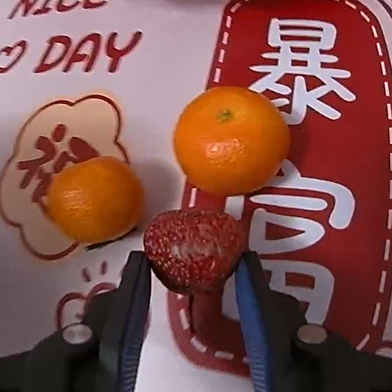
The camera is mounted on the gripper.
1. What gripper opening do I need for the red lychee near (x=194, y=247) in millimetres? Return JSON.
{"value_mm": 32}
